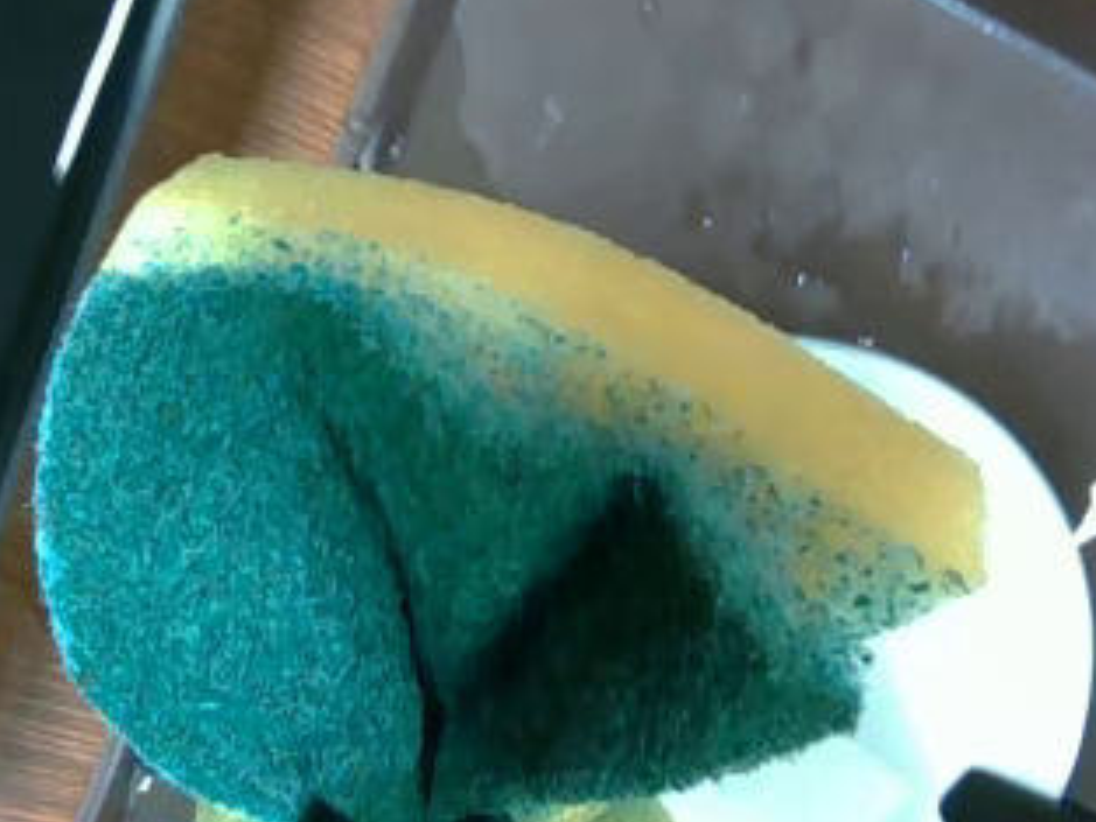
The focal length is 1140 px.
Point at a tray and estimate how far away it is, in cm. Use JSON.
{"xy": [754, 54], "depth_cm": 21.9}
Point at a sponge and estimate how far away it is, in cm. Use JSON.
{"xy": [491, 533], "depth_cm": 8.6}
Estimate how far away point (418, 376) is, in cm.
8.1
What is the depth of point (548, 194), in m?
0.220
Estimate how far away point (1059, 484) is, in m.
0.261
